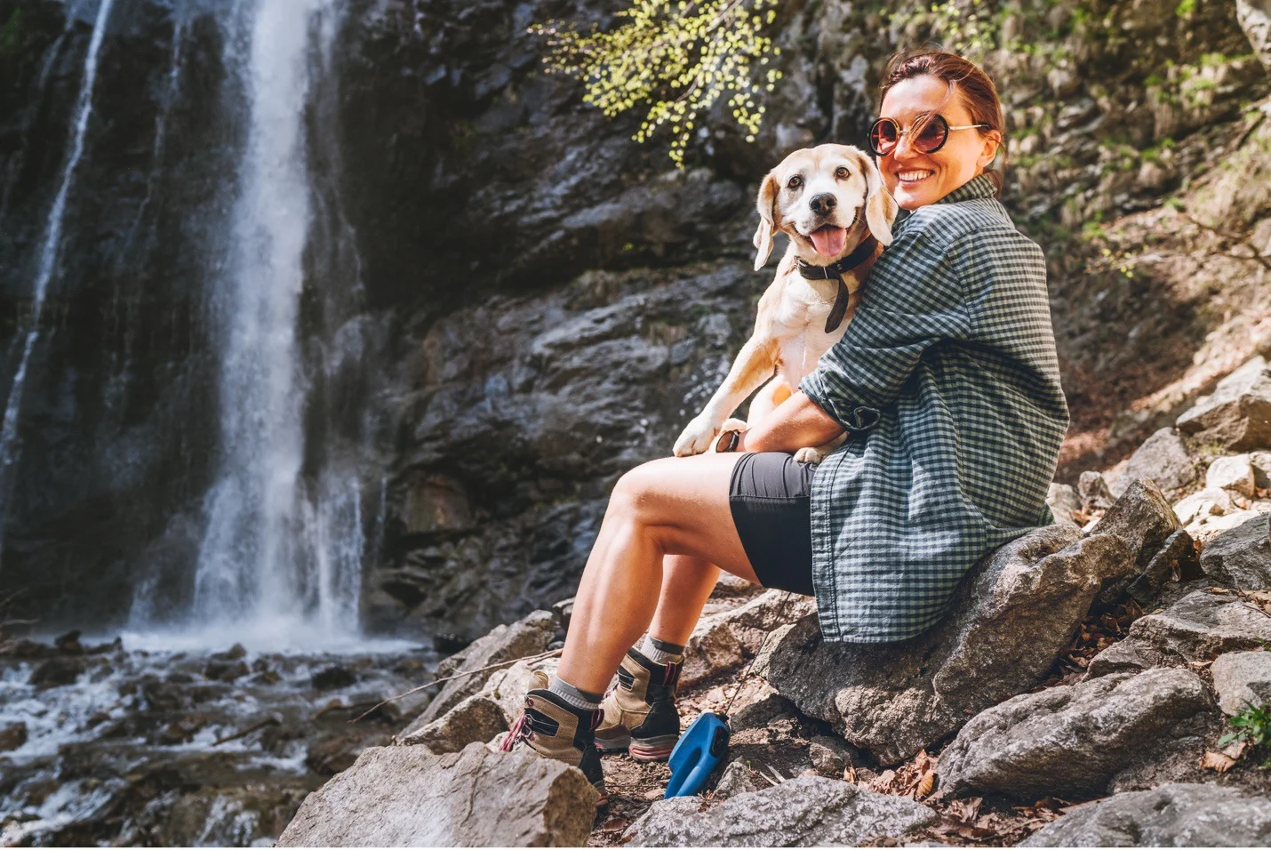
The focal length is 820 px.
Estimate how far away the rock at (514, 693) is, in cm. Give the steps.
Endpoints: (558, 658), (506, 721)
Physical size ≈ 31.2 cm
Size in pixels = √((558 − 506)² + (721 − 658)²) = 82 px
Depth = focal length × physical size / size in pixels = 820 × 31.2 / 82 = 312.0 cm
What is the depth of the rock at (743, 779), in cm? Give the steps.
Endpoints: (714, 795), (769, 782)
Physical size ≈ 14.0 cm
Size in pixels = √((769 − 714)² + (795 − 782)²) = 57 px
Depth = focal length × physical size / size in pixels = 820 × 14.0 / 57 = 201.4 cm
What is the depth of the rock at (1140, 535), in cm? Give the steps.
Endpoints: (1174, 513), (1102, 599)
Physical size ≈ 32.2 cm
Size in pixels = √((1174 − 1102)² + (599 − 513)²) = 112 px
Depth = focal length × physical size / size in pixels = 820 × 32.2 / 112 = 235.8 cm
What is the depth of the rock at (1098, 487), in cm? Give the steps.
Endpoints: (1096, 471), (1096, 509)
Physical size ≈ 19.7 cm
Size in pixels = 509 − 471 = 38 px
Depth = focal length × physical size / size in pixels = 820 × 19.7 / 38 = 425.1 cm
